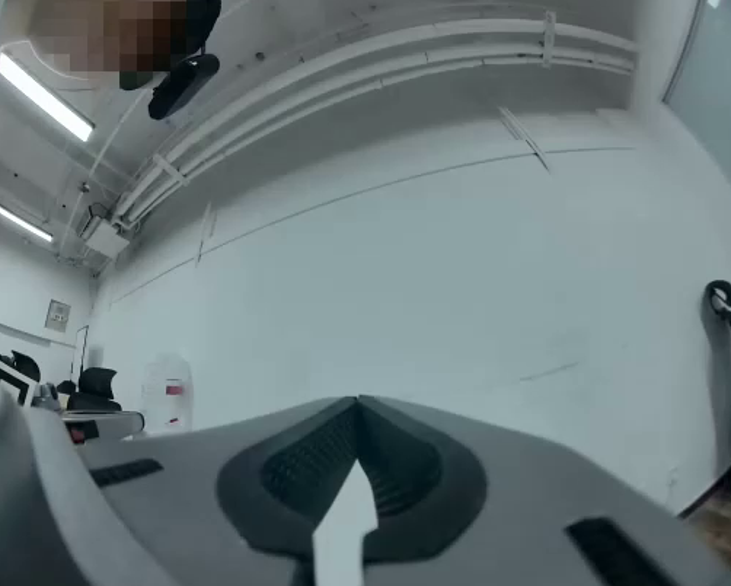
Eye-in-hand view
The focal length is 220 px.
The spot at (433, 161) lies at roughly 43.5in from the camera.
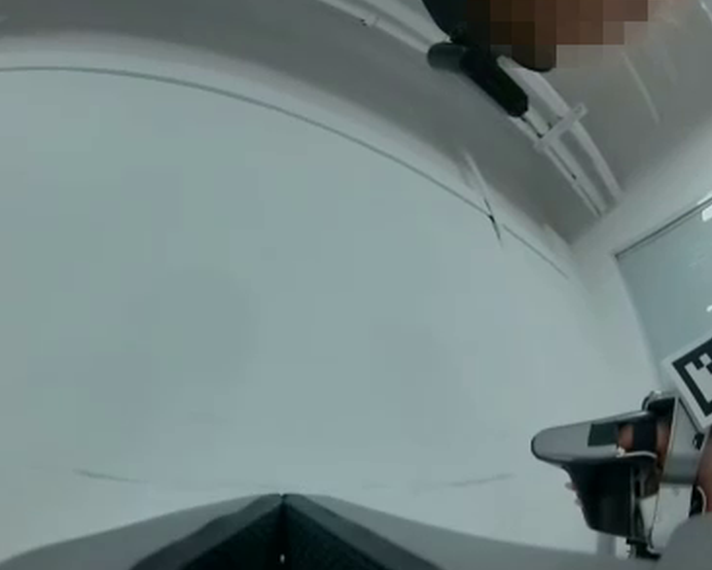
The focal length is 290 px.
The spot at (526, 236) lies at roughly 63.9in from the camera.
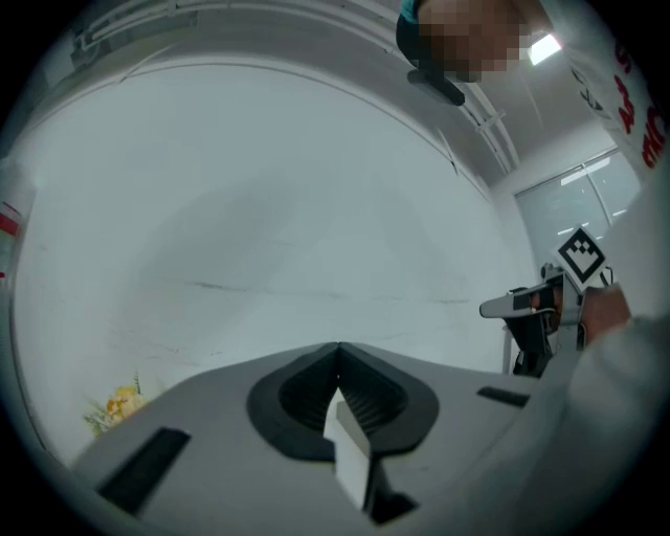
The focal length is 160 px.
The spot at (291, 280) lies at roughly 12.5in from the camera.
